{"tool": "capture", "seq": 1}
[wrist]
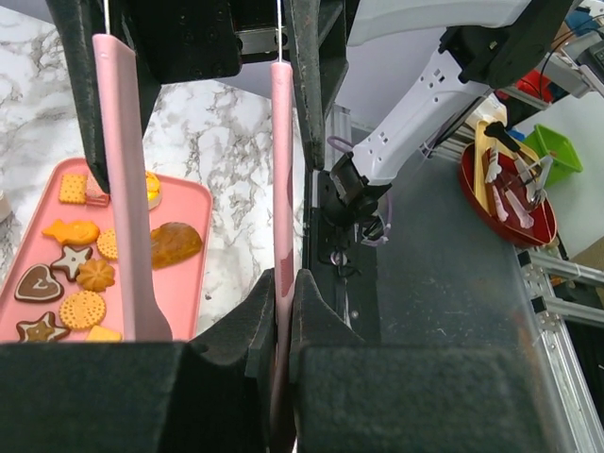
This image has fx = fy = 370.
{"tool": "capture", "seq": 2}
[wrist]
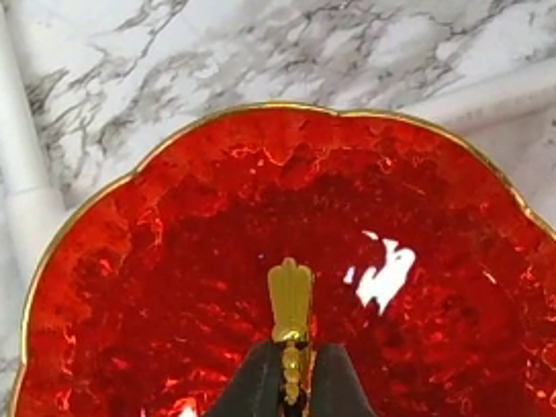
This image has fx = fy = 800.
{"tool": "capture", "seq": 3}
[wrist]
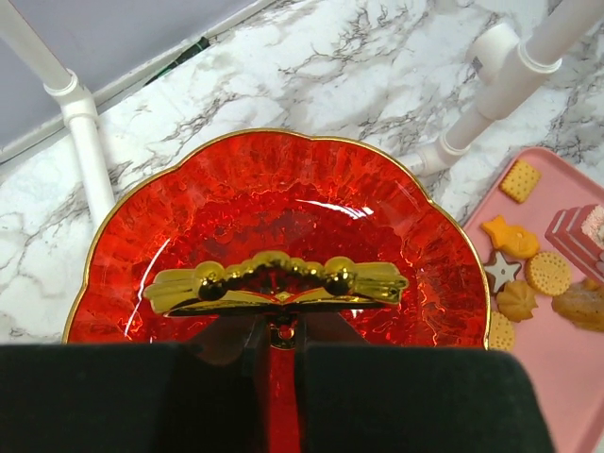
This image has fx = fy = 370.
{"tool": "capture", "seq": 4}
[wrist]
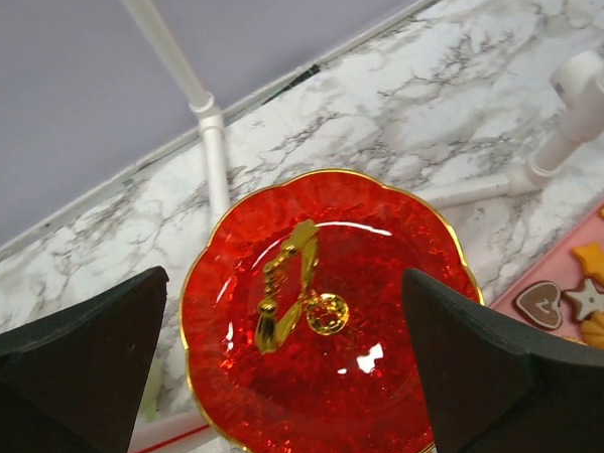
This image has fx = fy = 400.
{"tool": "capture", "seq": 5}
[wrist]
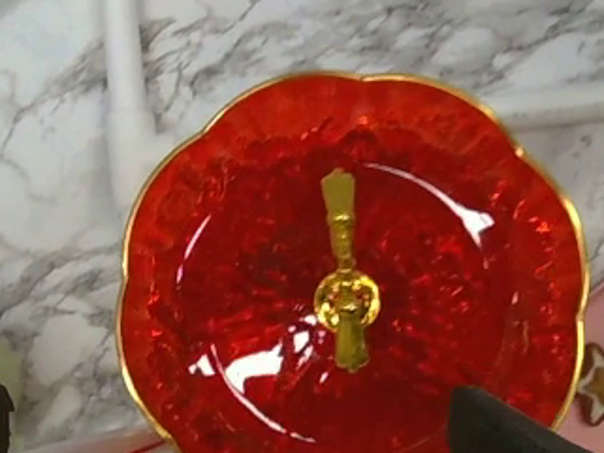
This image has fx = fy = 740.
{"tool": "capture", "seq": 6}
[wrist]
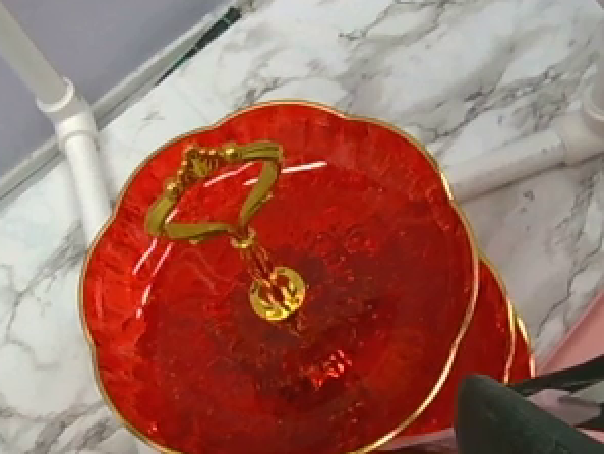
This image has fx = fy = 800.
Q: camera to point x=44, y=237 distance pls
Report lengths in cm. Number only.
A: 64.4
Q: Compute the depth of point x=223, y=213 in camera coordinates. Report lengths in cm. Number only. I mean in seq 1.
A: 59.7
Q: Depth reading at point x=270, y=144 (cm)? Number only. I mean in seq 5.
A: 26.9
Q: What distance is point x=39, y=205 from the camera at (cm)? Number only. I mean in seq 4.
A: 54.7
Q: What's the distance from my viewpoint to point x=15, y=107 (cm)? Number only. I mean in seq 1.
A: 54.6
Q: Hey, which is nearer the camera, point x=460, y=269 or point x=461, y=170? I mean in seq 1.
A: point x=460, y=269
